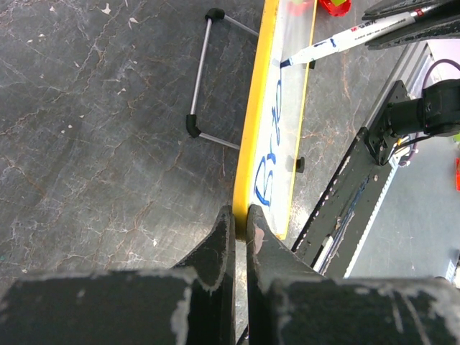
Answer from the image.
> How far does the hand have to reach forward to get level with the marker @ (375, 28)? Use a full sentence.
The remaining forward travel before the fingers are even with the marker @ (375, 28) is 9.0 centimetres.
